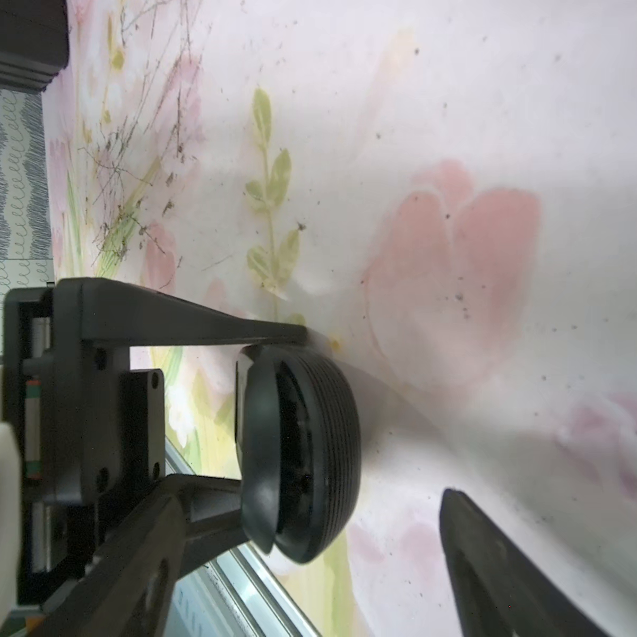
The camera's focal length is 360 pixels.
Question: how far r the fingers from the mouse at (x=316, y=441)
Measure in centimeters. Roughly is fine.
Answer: 2

